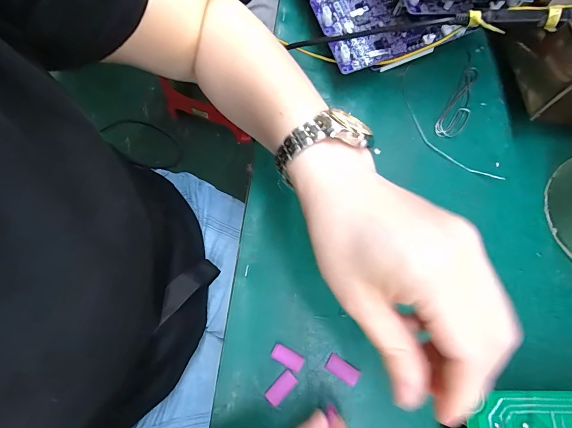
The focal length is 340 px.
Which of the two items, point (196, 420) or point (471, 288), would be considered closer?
point (471, 288)

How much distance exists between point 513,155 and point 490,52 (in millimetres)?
120

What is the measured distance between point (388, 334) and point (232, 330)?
0.149m

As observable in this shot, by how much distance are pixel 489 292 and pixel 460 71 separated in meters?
0.285

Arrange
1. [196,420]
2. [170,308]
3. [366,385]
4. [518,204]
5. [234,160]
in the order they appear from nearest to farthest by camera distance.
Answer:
[366,385], [518,204], [170,308], [196,420], [234,160]

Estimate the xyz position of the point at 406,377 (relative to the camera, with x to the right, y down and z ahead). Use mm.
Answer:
(58, 79, 165)

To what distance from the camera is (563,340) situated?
26.9cm

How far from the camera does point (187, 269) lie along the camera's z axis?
0.372m

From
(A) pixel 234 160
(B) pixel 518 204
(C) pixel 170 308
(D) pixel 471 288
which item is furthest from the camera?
(A) pixel 234 160

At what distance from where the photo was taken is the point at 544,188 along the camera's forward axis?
0.310 meters

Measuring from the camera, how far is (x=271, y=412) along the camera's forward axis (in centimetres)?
25.8

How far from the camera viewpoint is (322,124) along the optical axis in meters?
0.193

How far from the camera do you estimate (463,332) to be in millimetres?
141

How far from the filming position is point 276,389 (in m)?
0.260

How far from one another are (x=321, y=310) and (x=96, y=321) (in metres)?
0.163

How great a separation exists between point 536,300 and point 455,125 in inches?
6.69

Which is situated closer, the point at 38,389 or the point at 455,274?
the point at 455,274

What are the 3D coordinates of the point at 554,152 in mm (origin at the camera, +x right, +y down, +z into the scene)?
(248, -57, 317)

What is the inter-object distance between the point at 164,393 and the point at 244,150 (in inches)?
36.56

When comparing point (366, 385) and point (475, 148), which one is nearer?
point (366, 385)

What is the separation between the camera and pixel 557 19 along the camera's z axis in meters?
0.274

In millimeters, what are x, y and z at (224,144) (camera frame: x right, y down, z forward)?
(-221, -250, 1230)

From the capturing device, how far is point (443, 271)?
0.151 metres
